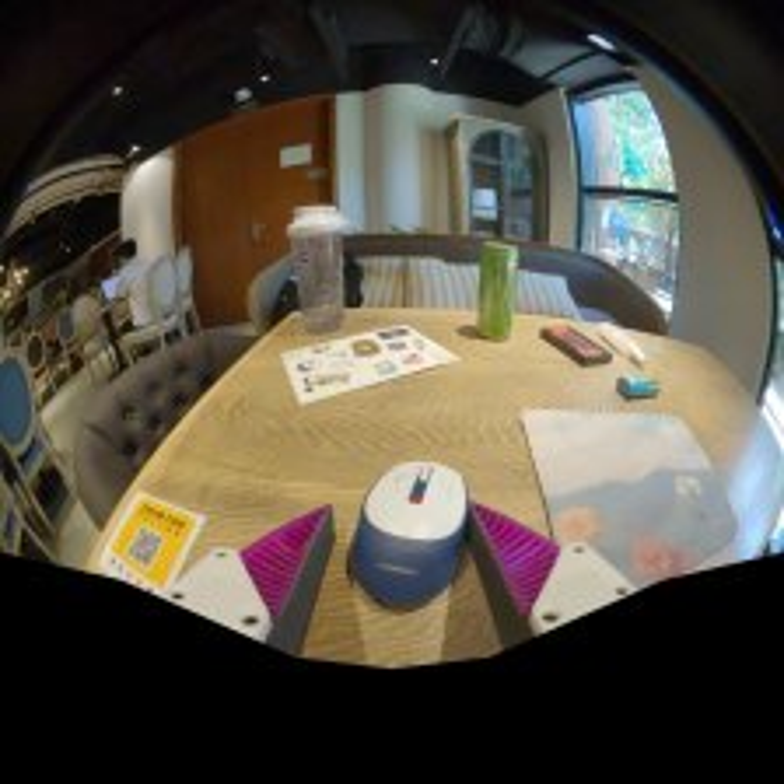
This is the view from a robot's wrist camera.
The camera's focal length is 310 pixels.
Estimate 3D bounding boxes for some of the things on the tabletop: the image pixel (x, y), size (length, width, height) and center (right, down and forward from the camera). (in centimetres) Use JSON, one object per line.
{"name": "blue and white computer mouse", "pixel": [411, 530], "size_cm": [8.9, 6.0, 4.4], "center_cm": [1.3, 8.6, 16.9]}

